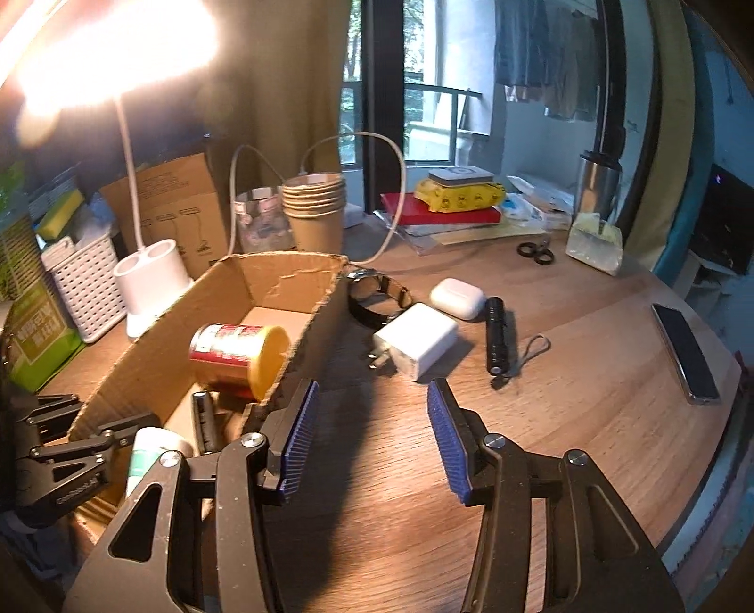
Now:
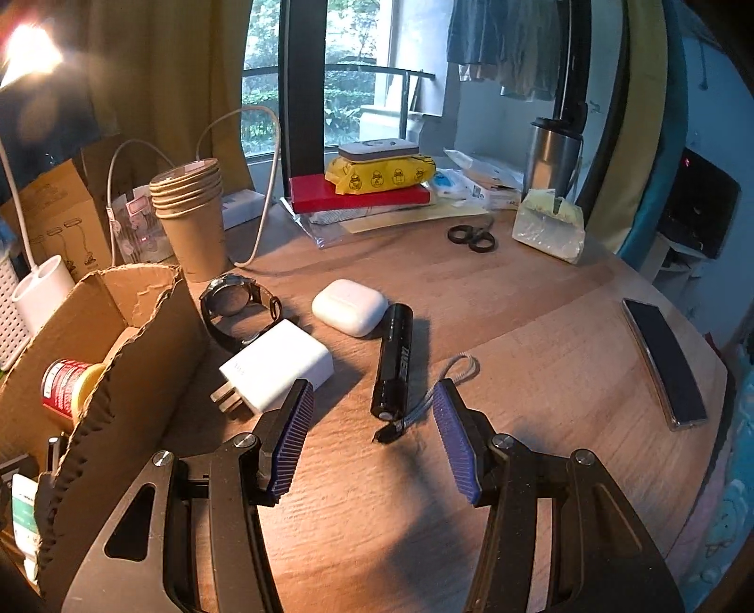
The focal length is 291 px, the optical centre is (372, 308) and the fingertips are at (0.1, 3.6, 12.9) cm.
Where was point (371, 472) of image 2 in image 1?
[488, 408]
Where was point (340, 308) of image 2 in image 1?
[455, 298]
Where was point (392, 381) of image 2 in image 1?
[500, 347]
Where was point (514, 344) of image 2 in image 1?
[572, 331]
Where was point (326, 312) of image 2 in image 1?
[443, 300]
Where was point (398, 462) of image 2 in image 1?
[505, 402]
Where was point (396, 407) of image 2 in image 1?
[505, 363]
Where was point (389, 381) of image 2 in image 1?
[498, 347]
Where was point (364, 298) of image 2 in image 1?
[471, 292]
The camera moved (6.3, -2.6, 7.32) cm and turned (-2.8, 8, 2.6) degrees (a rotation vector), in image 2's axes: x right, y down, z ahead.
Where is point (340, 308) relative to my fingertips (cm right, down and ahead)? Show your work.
In image 1: (455, 298)
Lens distortion: small
Without the rotation = (455, 298) rotated by (2.8, -8, -2.6) degrees = (412, 281)
Shift in x = 412 − 340 = 72 px
Pixels from centre = 412 − 372 = 40 px
Depth = (focal length × move right − pixels from centre × move ahead) ÷ shift = (291 × 6.3 − 40 × 7.32) ÷ 72 = (1833.3 − 292.8) ÷ 72 = 1540.5 ÷ 72 = 21.4 cm
Right of the camera = (x − centre x) × depth ÷ focal length = (340 − 372) × 21.4 ÷ 291 = -2.4 cm
Down from the camera = (y − centre y) × depth ÷ focal length = (308 − 308) × 21.4 ÷ 291 = 0.0 cm
Offset = (right, down, depth) − fingertips = (-2.4, 0.0, 21.4) − (0.1, 3.6, 12.9) = (-2.5, -3.6, 8.5) cm
Between the fingers? no
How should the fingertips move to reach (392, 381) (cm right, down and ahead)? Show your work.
In image 1: (500, 347)
Lens distortion: too large to triangulate
Depth by eye ≈ 16.5 cm
Right of the camera = (x − centre x) × depth ÷ focal length = (392 − 372) × 16.5 ÷ 291 = 1.1 cm
Down from the camera = (y − centre y) × depth ÷ focal length = (381 − 308) × 16.5 ÷ 291 = 4.1 cm
Offset = (right, down, depth) − fingertips = (1.1, 4.1, 16.5) − (0.1, 3.6, 12.9) = (1.0, 0.5, 3.6) cm
Between the fingers? no
